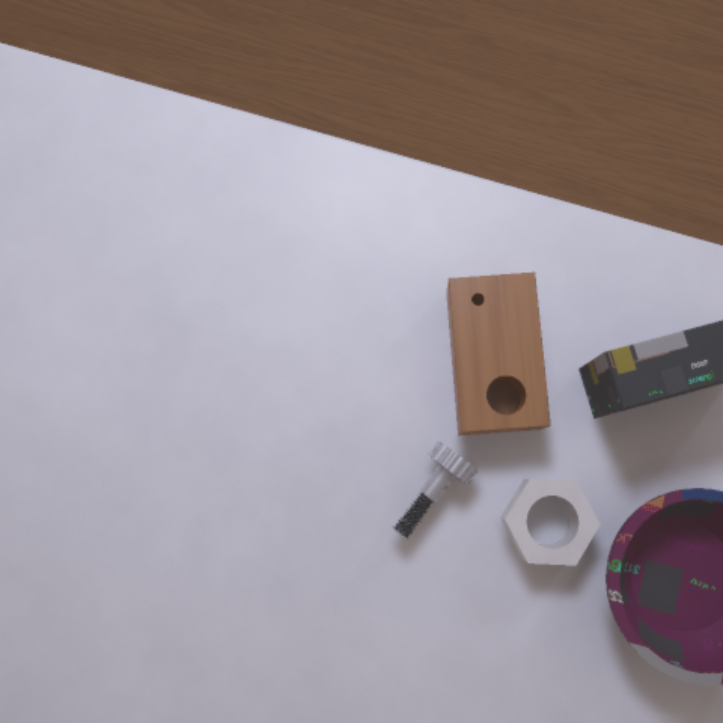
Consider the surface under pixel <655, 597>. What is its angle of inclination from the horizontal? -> 0°
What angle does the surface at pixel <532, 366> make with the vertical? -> 90°
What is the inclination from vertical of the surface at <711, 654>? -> 28°
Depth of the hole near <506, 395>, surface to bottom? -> 2.2 cm
